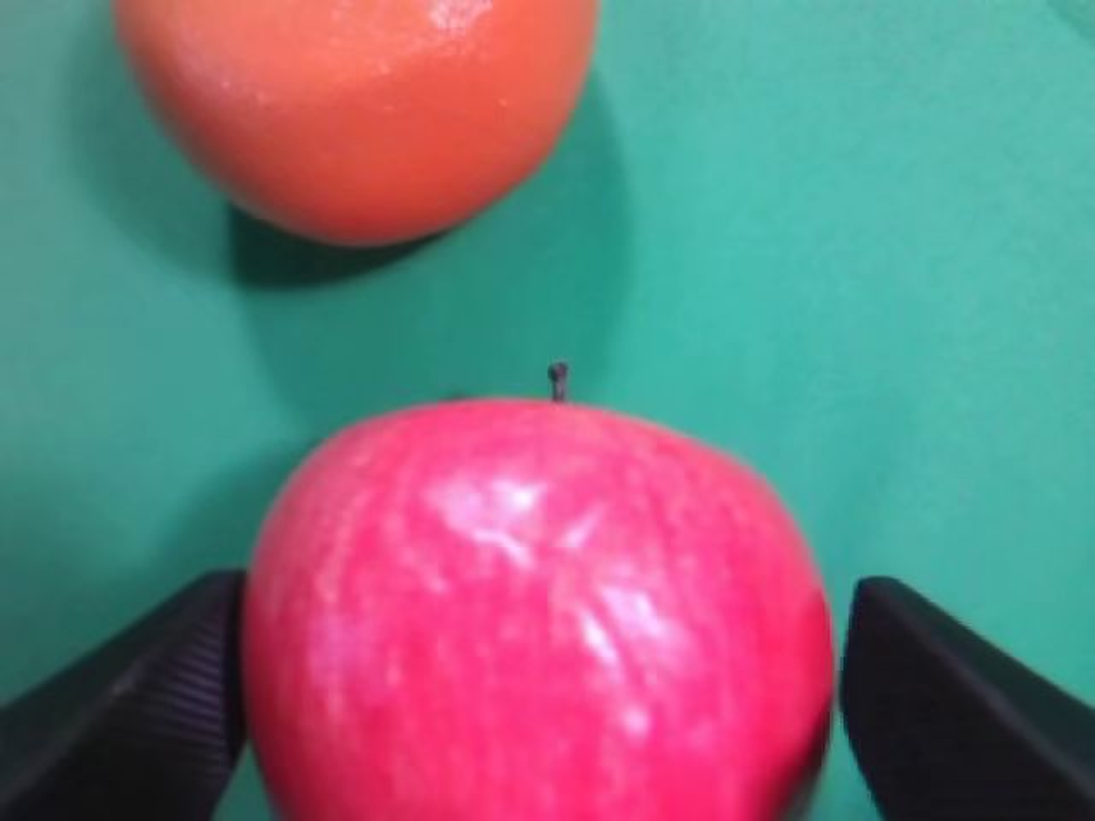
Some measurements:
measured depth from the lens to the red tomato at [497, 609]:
8.6 centimeters
